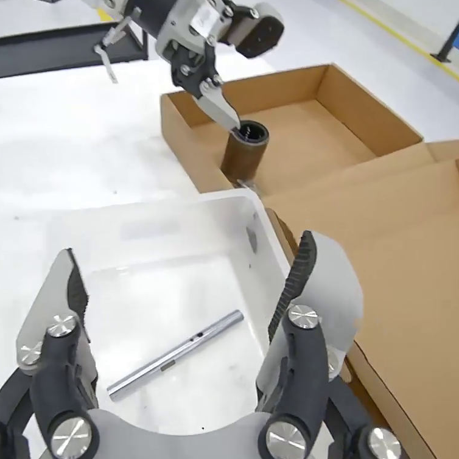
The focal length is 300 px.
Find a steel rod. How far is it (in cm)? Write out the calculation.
Position in the image: (173, 354)
Endpoints: (109, 395), (242, 314)
Apparent size = √((242 − 109)² + (395 − 314)²) = 156 px
Physical size ≈ 14.8 cm
Distance from the camera = focal length × physical size ÷ apparent size = 300 × 14.8 ÷ 156 = 28.5 cm
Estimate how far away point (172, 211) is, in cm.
29.4
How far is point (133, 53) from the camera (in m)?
1.27
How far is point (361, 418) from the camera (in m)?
0.08
